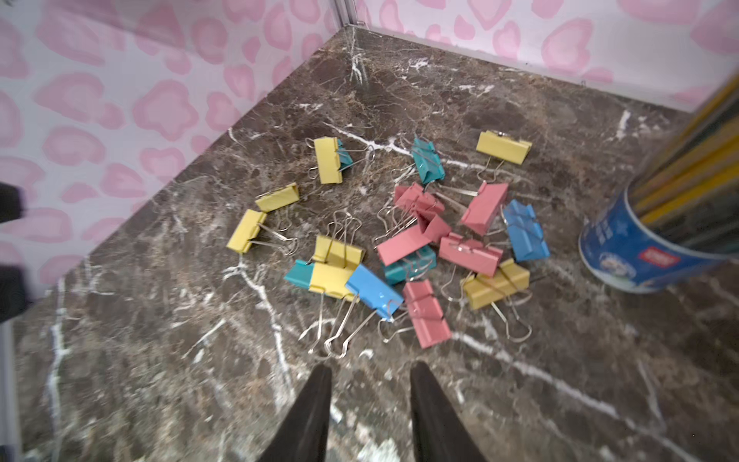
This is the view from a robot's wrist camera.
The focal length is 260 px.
**The teal clip at [419, 262] is the goal: which vertical direction on screen gets the yellow clip at [496, 145] there?**
down

**If the blue binder clip at [519, 217] is your reference, is the yellow clip at [496, 145] up or down in this image?**
up

**If the camera stays put, does the blue binder clip at [519, 217] need to go right or left to end up horizontally centred?**
left

**Is the teal clip at [419, 262] to be moved right or left in the image to line up with the gripper, which stays still?**
left

